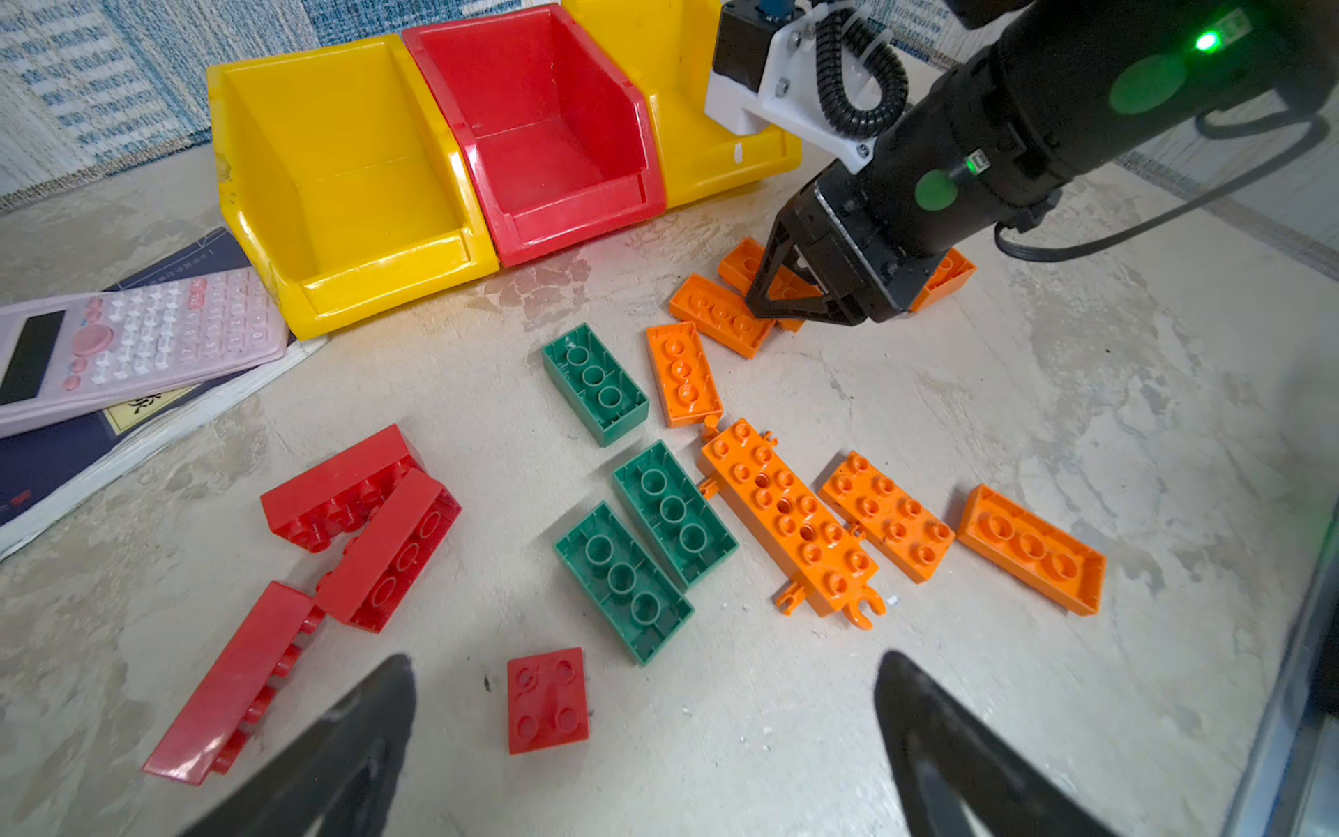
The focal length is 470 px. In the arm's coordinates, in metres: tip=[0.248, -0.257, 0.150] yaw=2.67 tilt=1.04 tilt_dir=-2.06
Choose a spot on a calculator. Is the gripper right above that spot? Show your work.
Calculator: at (91, 350)
Where the gripper would land: (629, 702)
Offset right in the image ≈ -0.292 m
Offset up in the image ≈ 0.153 m
Image right, in the arm's axes = (cos(yaw), sin(yaw)) = (cos(2.67), sin(2.67)) = (-0.891, 0.454)
Image up, in the arm's axes = (-sin(yaw), cos(yaw)) = (-0.454, -0.891)
Move = offset right * image right + offset up * image up = -0.292 * (-0.891, 0.454) + 0.153 * (-0.454, -0.891) = (0.191, -0.269) m
Target = tip + move = (0.248, -0.257) + (0.191, -0.269) = (0.439, -0.526) m
Distance to move = sqrt(0.191^2 + (-0.269)^2) = 0.330 m
Lined up (within 0.02 m)? 0.330 >= 0.02, so no
